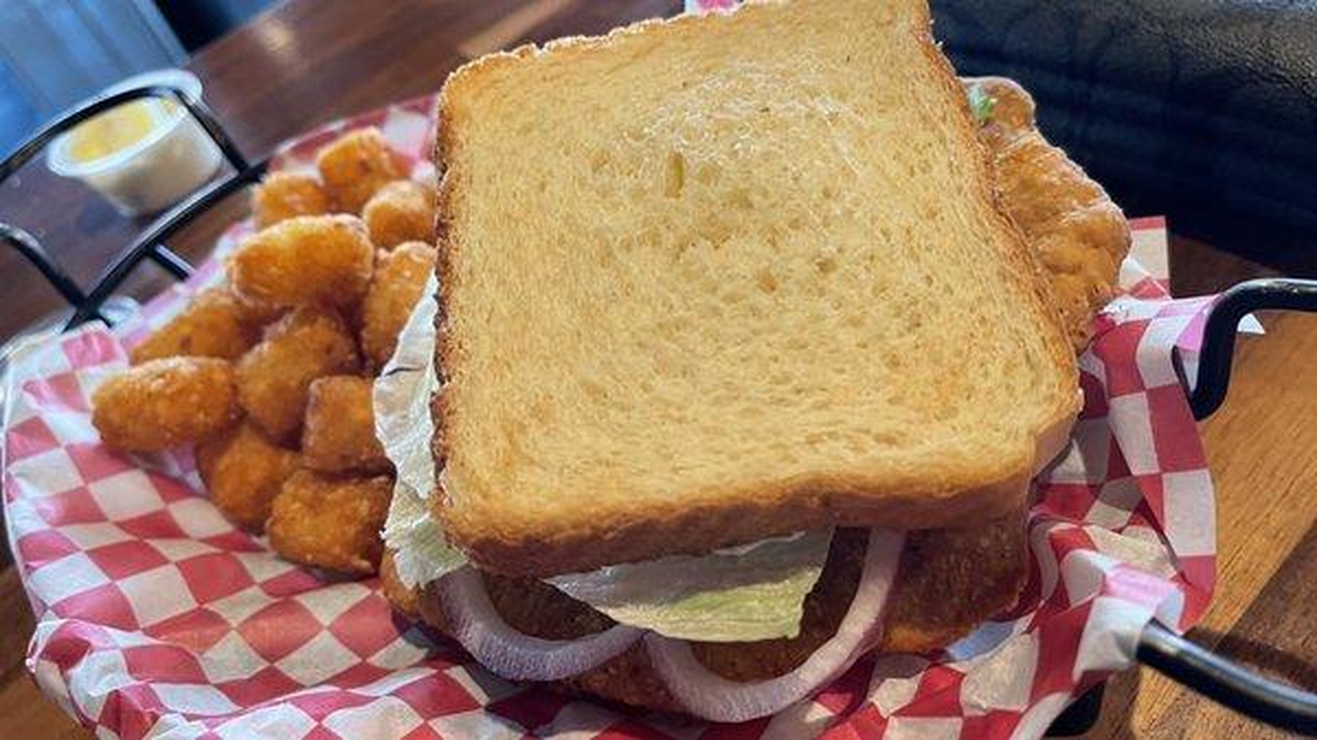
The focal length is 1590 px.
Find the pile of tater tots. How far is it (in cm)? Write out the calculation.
Position in the image: (290, 356)
Edges: (238, 523), (369, 128)
Span in pixels = √((369 − 238)² + (523 − 128)²) = 416 px
Real span ≈ 10.1 cm
Distance from the camera = focal length × real span / span in pixels = 1590 × 10.1 / 416 = 38.6 cm
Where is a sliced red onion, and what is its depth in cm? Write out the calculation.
Position in the image: (800, 679)
Edges: (683, 705), (894, 580)
Span in pixels = √((894 − 683)² + (705 − 580)²) = 245 px
Real span ≈ 4.5 cm
Distance from the camera = focal length × real span / span in pixels = 1590 × 4.5 / 245 = 29.2 cm
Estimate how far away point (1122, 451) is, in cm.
30.4
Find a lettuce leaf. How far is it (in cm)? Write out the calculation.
Position in the image: (710, 589)
Edges: (549, 582), (817, 580)
Span in pixels = √((817 − 549)² + (582 − 580)²) = 268 px
Real span ≈ 4.8 cm
Distance from the camera = focal length × real span / span in pixels = 1590 × 4.8 / 268 = 28.5 cm
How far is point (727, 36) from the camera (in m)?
0.343
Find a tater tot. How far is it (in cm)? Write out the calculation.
Position in the image: (165, 405)
Edges: (93, 420), (235, 389)
Span in pixels = √((235 − 93)² + (420 − 389)²) = 145 px
Real span ≈ 3.6 cm
Distance from the camera = focal length × real span / span in pixels = 1590 × 3.6 / 145 = 39.5 cm
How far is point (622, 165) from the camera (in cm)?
32.4
